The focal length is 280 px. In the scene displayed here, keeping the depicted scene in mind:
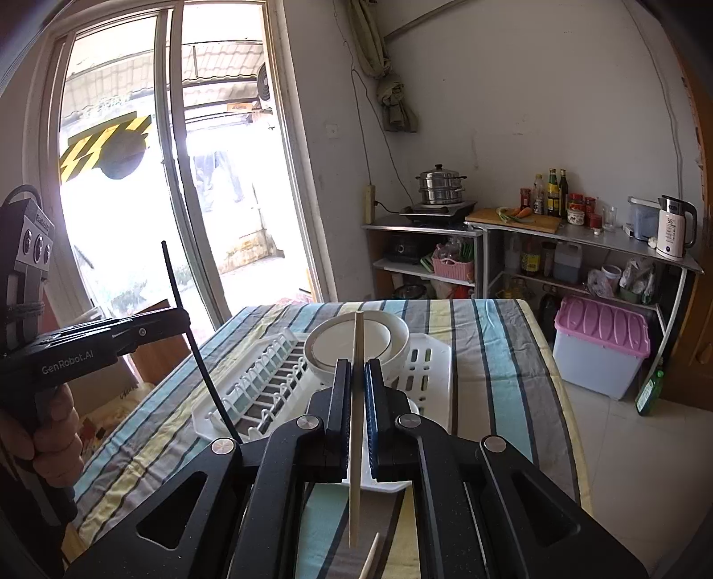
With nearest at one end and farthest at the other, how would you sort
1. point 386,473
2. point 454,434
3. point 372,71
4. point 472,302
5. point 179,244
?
point 386,473, point 454,434, point 472,302, point 179,244, point 372,71

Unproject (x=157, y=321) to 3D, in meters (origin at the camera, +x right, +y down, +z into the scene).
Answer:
(-0.124, 0.014, 0.140)

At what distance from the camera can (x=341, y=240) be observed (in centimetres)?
155.1

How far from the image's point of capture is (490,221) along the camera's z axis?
1.084 m

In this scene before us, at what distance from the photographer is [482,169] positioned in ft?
4.528

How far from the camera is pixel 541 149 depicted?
3.500ft

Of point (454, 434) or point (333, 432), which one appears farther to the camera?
point (454, 434)

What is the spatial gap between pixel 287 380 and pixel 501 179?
155.5cm

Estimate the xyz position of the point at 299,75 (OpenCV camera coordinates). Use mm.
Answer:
(-292, -1192, 1086)

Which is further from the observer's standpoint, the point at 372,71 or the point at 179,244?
the point at 372,71

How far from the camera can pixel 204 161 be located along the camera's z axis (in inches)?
93.34

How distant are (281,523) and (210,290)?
1.362 m

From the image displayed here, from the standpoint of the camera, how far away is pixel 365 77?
4.325 ft

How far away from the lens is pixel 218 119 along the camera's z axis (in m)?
2.354

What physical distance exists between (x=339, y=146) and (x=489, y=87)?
98.3 centimetres

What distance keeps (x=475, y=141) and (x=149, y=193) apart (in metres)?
1.771

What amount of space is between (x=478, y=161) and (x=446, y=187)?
34.9cm

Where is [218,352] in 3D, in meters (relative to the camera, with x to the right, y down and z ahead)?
(-0.311, 0.122, 0.568)

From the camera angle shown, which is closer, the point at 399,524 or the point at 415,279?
the point at 399,524

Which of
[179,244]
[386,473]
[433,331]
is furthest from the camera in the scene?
[179,244]

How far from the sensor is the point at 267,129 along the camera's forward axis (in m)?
2.637

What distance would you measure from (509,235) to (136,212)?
6.202 feet

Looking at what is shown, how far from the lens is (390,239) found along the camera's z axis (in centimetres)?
171.2
